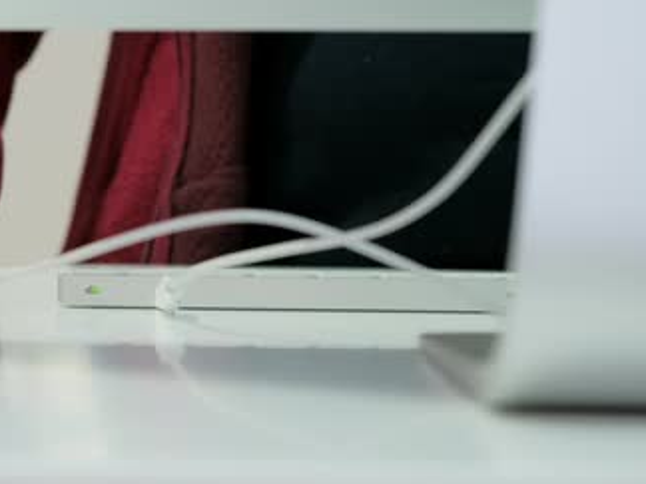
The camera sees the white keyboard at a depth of 71 centimetres.
